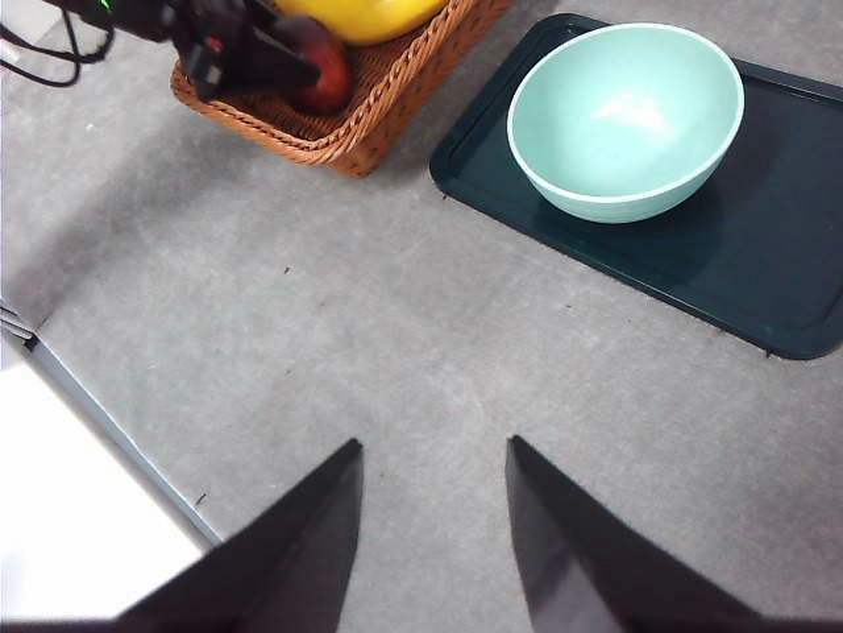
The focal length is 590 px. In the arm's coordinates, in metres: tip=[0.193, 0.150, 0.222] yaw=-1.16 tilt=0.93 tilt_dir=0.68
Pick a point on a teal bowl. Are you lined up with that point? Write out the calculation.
Teal bowl: at (625, 119)
Where the gripper would land if it went straight down: (568, 568)
Offset right in the image ≈ 0.065 m
Offset up in the image ≈ 0.254 m
Image right, in the arm's axes = (cos(yaw), sin(yaw)) = (cos(-1.16), sin(-1.16)) = (0.399, -0.917)
Image up, in the arm's axes = (-sin(yaw), cos(yaw)) = (0.917, 0.399)
Move = offset right × image right + offset up × image up = 0.065 × (0.399, -0.917) + 0.254 × (0.917, 0.399) = (0.259, 0.042) m
Goal = tip + move = (0.193, 0.150) + (0.259, 0.042) = (0.452, 0.192) m
Distance to move = √(0.259² + 0.042²) = 0.262 m
Lined up (within 0.02 m)? 0.262 ≥ 0.02, so no
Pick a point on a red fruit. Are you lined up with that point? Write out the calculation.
Red fruit: at (303, 33)
Where the gripper would land if it went straight down: (568, 568)
Offset right in the image ≈ -0.133 m
Offset up in the image ≈ 0.334 m
Image right, in the arm's axes = (cos(yaw), sin(yaw)) = (cos(-1.16), sin(-1.16)) = (0.399, -0.917)
Image up, in the arm's axes = (-sin(yaw), cos(yaw)) = (0.917, 0.399)
Move = offset right × image right + offset up × image up = -0.133 × (0.399, -0.917) + 0.334 × (0.917, 0.399) = (0.253, 0.255) m
Goal = tip + move = (0.193, 0.150) + (0.253, 0.255) = (0.446, 0.405) m
Distance to move = √(0.253² + 0.255²) = 0.359 m
Lined up (within 0.02 m)? 0.359 ≥ 0.02, so no
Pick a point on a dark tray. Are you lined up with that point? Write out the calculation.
Dark tray: at (747, 256)
Where the gripper would land if it went straight down: (568, 568)
Offset right in the image ≈ 0.112 m
Offset up in the image ≈ 0.152 m
Image right, in the arm's axes = (cos(yaw), sin(yaw)) = (cos(-1.16), sin(-1.16)) = (0.399, -0.917)
Image up, in the arm's axes = (-sin(yaw), cos(yaw)) = (0.917, 0.399)
Move = offset right × image right + offset up × image up = 0.112 × (0.399, -0.917) + 0.152 × (0.917, 0.399) = (0.184, -0.042) m
Goal = tip + move = (0.193, 0.150) + (0.184, -0.042) = (0.377, 0.108) m
Distance to move = √(0.184² + (-0.042)²) = 0.189 m
Lined up (within 0.02 m)? 0.189 ≥ 0.02, so no
